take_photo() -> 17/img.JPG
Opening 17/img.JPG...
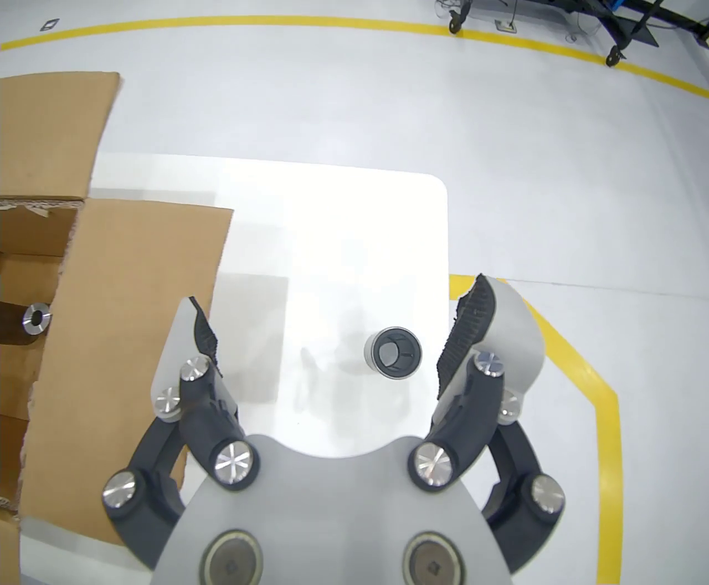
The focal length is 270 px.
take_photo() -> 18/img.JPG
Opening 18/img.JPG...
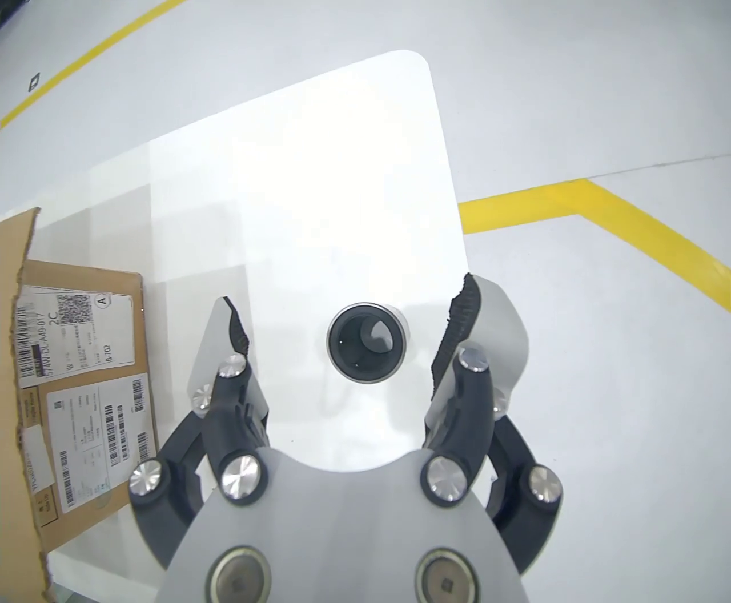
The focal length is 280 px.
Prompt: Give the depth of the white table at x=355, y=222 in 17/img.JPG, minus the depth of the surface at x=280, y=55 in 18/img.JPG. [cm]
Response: -68.7

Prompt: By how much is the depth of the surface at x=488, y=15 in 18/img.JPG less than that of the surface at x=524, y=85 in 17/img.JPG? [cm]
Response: 40.1

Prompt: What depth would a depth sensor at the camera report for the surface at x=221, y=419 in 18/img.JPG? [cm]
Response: 7.1

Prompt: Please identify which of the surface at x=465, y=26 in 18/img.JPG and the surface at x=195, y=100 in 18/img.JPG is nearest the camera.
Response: surface at x=465, y=26 in 18/img.JPG

